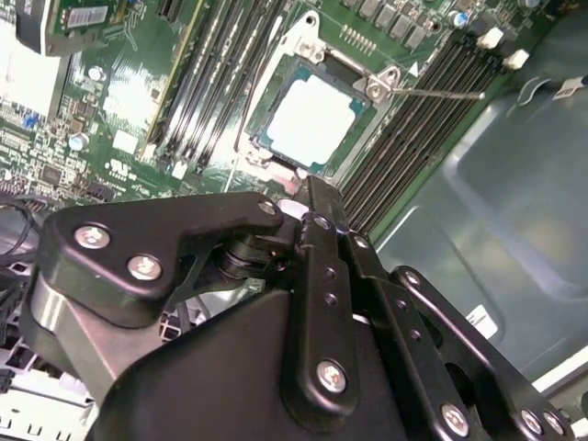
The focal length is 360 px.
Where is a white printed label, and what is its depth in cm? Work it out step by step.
Position in the image: (479, 317)
Edge pixels: (472, 310), (494, 333)
Apparent size = √((494 - 472)² + (333 - 310)²) = 32 px
Physical size ≈ 1.4 cm
Depth = focal length · physical size / apparent size = 360 · 1.4 / 32 = 15.7 cm
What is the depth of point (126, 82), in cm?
21.1
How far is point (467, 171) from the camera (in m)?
0.22
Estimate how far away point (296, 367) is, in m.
0.06
